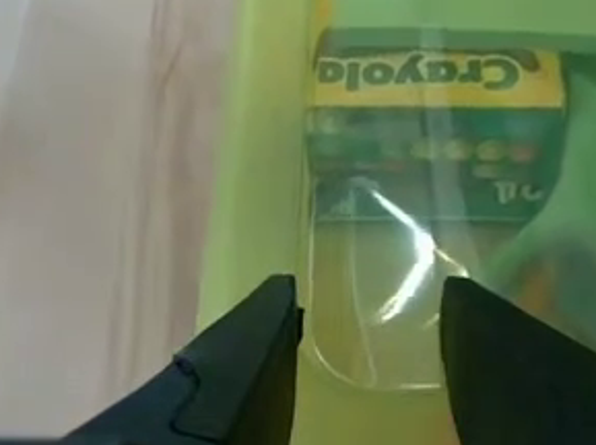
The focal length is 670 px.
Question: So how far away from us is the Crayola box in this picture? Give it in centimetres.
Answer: Somewhere near 17.7 centimetres.

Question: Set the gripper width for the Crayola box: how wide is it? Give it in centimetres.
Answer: About 6.7 centimetres, judging by the image.

